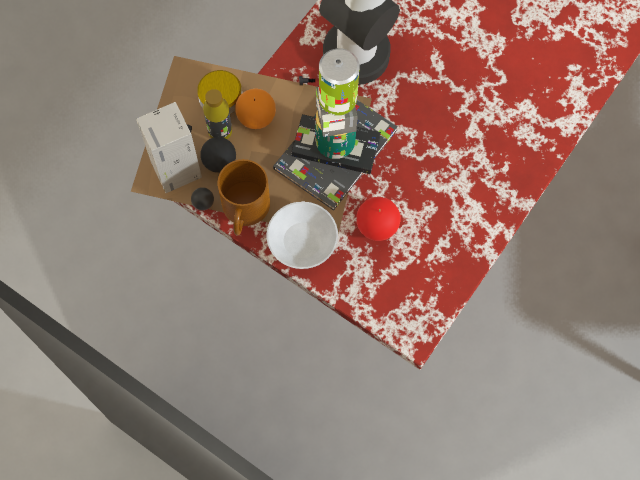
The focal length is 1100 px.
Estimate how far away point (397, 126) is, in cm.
209.1
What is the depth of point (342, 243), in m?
2.027
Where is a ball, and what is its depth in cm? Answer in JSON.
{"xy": [202, 198], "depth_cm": 201.1}
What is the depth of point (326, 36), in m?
2.135
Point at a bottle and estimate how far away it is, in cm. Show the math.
Pixel: (217, 115)
Endpoints: (205, 116), (229, 112)
Size in pixels = sqrt((229 - 205)**2 + (116 - 112)**2) = 24 px
True size ~ 4.4 cm
Distance from the camera = focal length * true size / size in pixels = 1100 * 4.4 / 24 = 201.7 cm
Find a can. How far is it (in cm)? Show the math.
Pixel: (338, 82)
Endpoints: (319, 82), (357, 82)
Size in pixels = 357 - 319 = 38 px
True size ~ 6.2 cm
Distance from the camera = focal length * true size / size in pixels = 1100 * 6.2 / 38 = 179.5 cm
